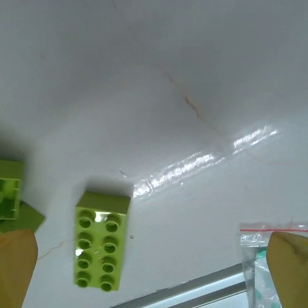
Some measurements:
depth of the lime green brick seen at (102, 241)
Use mm. Roughly is fine. Say it as you would aloud. one hundred fifty-seven millimetres
Longest side of the lime green brick seen at (102, 241) — how long? Use mm. Roughly is fine. Say it as you would aloud. sixty-five millimetres
Determine whether the lime green brick seen at (102, 241) is wider than 20 millimetres. yes
